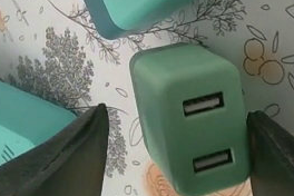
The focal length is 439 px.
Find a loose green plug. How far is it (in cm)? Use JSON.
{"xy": [191, 120], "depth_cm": 13.2}
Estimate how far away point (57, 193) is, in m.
0.089
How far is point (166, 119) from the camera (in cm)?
13.0
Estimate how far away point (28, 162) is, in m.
0.096
